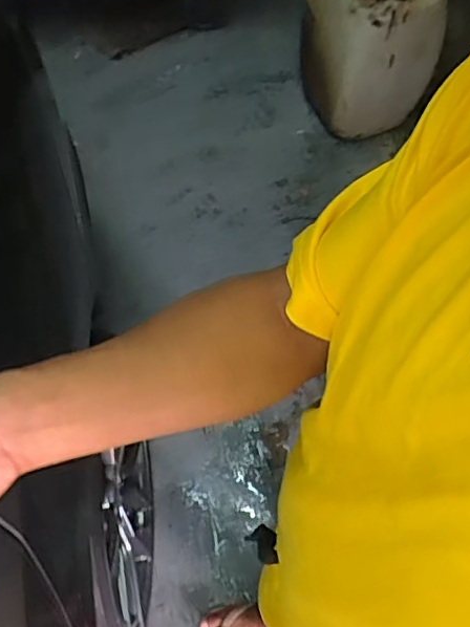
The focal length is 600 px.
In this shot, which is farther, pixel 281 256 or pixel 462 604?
pixel 281 256

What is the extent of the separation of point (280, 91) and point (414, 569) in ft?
6.13

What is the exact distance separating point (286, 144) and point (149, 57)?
1.943 feet

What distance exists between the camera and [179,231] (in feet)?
5.53

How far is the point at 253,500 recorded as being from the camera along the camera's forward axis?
4.401 ft

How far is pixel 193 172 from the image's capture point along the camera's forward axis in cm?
180.0

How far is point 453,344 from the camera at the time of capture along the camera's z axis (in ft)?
0.85

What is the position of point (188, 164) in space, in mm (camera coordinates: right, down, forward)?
(-140, -449, 1818)

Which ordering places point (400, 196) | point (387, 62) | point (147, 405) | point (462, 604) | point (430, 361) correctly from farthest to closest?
1. point (387, 62)
2. point (147, 405)
3. point (400, 196)
4. point (430, 361)
5. point (462, 604)

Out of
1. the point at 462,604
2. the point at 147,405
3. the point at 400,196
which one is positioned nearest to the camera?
the point at 462,604

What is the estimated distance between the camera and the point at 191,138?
1870mm

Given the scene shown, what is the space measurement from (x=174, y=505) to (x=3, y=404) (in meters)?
1.03

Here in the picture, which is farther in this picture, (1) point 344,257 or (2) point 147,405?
(2) point 147,405

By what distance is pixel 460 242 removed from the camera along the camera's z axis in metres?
0.27

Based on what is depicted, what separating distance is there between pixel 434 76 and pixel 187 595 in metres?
1.53

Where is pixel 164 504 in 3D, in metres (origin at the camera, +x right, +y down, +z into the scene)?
(-0.157, 0.423, 1.321)

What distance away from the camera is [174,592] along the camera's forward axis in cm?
126.2

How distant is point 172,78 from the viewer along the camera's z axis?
6.583 ft

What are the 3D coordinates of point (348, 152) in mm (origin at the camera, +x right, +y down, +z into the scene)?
(342, -484, 1822)

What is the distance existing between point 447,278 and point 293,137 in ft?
5.44

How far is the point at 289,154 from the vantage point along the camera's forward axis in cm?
181.2

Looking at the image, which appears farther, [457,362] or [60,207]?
[60,207]

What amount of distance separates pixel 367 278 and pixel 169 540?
111.7cm
